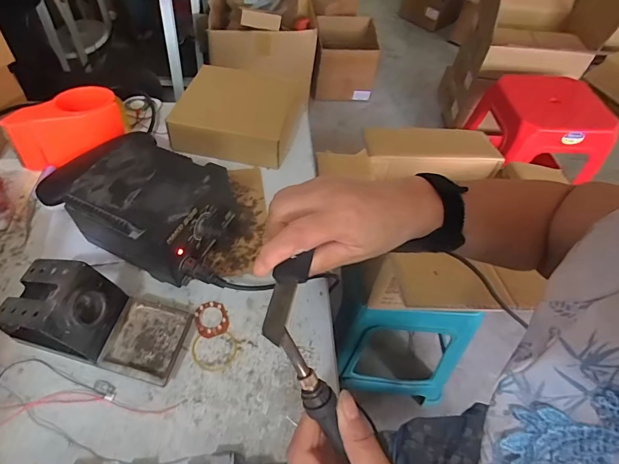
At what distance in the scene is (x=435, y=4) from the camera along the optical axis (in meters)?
2.22

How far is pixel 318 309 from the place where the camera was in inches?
16.71

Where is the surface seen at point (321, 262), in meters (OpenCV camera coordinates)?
(0.008, 0.022, 0.295)

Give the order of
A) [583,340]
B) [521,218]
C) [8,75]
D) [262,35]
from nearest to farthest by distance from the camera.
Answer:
1. [583,340]
2. [521,218]
3. [8,75]
4. [262,35]

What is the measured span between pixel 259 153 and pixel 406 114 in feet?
5.08

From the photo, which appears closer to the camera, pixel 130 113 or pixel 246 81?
pixel 130 113

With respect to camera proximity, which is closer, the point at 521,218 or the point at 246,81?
the point at 521,218

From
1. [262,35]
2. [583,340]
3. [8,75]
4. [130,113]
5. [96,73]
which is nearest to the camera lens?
[583,340]

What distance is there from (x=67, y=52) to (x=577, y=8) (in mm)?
2019

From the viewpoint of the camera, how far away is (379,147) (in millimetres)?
856

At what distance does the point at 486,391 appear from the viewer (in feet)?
3.81

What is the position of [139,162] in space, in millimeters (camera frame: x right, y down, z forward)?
(-183, -75, 407)

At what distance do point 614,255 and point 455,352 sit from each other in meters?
0.74

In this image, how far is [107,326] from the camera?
363 millimetres

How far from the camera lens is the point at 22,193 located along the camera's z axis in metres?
0.48

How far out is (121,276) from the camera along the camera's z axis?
425 millimetres

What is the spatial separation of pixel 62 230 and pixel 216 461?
0.31 m

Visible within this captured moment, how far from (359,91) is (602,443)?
1.79 m

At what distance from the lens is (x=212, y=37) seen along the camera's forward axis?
1450 mm

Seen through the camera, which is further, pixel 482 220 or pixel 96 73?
pixel 96 73

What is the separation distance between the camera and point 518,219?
359mm

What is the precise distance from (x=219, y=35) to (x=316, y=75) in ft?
1.59

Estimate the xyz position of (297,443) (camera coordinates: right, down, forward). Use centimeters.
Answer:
(-0.9, 14.3, 27.9)
